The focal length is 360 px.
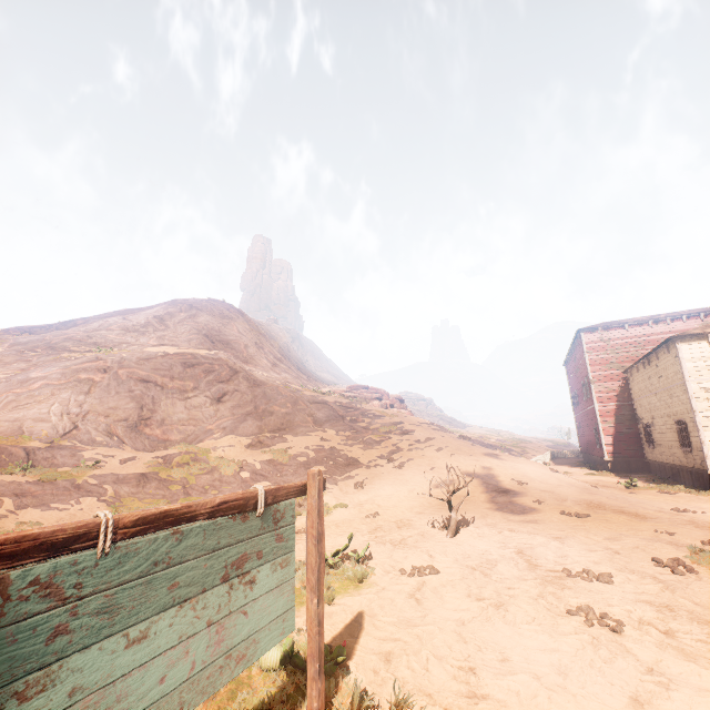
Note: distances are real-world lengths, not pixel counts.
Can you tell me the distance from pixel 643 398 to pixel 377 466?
1805cm

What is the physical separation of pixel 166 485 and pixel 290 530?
14.7m

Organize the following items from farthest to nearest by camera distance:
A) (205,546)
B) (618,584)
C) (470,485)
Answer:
(470,485) > (618,584) > (205,546)

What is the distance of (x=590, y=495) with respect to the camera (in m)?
14.1

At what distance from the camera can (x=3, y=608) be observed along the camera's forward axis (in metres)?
1.57

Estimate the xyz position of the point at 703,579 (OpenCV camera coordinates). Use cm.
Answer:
(627, 403, 638)

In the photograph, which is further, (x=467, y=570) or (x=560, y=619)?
(x=467, y=570)

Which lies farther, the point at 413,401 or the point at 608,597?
the point at 413,401

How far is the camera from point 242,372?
28.3 meters

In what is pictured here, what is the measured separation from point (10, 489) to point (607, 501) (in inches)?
872

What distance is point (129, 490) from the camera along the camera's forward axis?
1455 cm

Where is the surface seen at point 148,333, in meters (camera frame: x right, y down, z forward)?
(-21.56, -2.25, 37.00)

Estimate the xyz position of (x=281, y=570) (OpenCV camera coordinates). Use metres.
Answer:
(-0.67, 1.95, 3.21)

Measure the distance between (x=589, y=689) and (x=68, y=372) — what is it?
2830 cm

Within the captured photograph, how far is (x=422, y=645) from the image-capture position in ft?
15.1

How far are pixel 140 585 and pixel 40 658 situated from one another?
491mm

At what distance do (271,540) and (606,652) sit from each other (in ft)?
14.5

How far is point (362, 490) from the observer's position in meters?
16.3

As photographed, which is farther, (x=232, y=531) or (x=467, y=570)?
(x=467, y=570)

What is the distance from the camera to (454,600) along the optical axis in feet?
19.1

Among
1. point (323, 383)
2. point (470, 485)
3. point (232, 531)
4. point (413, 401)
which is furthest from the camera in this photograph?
point (413, 401)

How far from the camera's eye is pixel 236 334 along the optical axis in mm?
42531

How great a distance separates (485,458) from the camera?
19.5m
